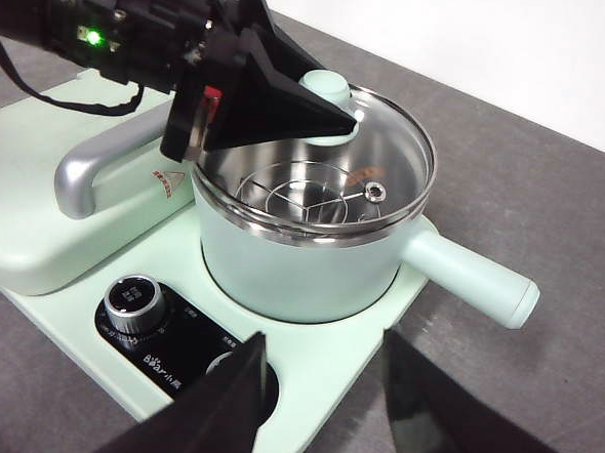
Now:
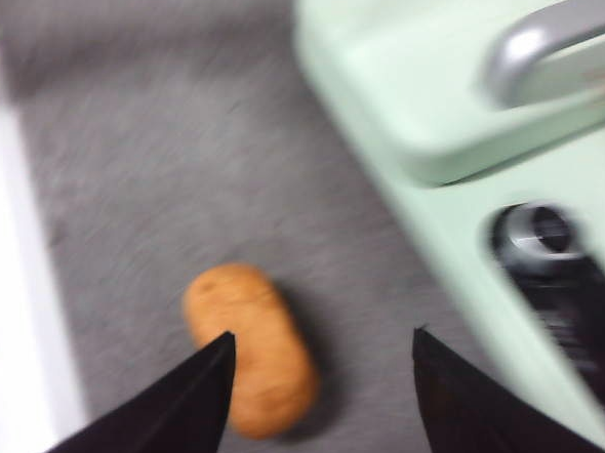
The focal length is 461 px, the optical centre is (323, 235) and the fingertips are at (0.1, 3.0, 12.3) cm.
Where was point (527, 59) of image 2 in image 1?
[81, 180]
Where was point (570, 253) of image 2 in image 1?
[153, 302]
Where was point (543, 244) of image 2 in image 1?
[134, 306]
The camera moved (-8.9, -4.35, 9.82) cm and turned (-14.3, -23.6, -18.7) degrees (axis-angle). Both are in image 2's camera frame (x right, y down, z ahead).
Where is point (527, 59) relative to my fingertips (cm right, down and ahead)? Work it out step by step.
Match in image 1: (81, 180)
Lens distortion: small
Corrected for the turn = (81, 180) rotated by (14.3, 23.6, 18.7) degrees = (325, 27)
Disparity in x = 325 − 527 = -202 px
Pixels from centre = 325 − 323 = 2 px
Depth = (focal length × move right − pixels from centre × move ahead) ÷ disparity = (461 × (-8.9) − 2 × 9.82) ÷ (-202) = (-4102.9 − 19.64) ÷ (-202) = -4122.54 ÷ (-202) = 20.4 cm
Right of the camera = (x − centre x) × depth ÷ focal length = (527 − 323) × 20.4 ÷ 461 = 9.0 cm
Down from the camera = (y − centre y) × depth ÷ focal length = (59 − 235) × 20.4 ÷ 461 = -7.8 cm
From the fingertips = (right, down, depth) − fingertips = (9.0, -7.8, 20.4) − (0.1, 3.0, 12.3) = (8.9, -10.8, 8.1) cm
Would closing now pinch that exact spot? no
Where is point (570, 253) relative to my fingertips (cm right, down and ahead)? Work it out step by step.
Match in image 1: (153, 302)
Lens distortion: small
Corrected for the turn = (153, 302) rotated by (14.3, 23.6, 18.7) degrees = (354, 161)
Disparity in x = 354 − 570 = -216 px
Pixels from centre = 354 − 323 = 31 px
Depth = (focal length × move right − pixels from centre × move ahead) ÷ disparity = (461 × (-8.9) − 31 × 9.82) ÷ (-216) = (-4102.9 − 304.42) ÷ (-216) = -4407.32 ÷ (-216) = 20.4 cm
Right of the camera = (x − centre x) × depth ÷ focal length = (570 − 323) × 20.4 ÷ 461 = 10.9 cm
Down from the camera = (y − centre y) × depth ÷ focal length = (253 − 235) × 20.4 ÷ 461 = 0.8 cm
From the fingertips = (right, down, depth) − fingertips = (10.9, 0.8, 20.4) − (0.1, 3.0, 12.3) = (10.8, -2.2, 8.1) cm
Would closing now pinch that exact spot? no
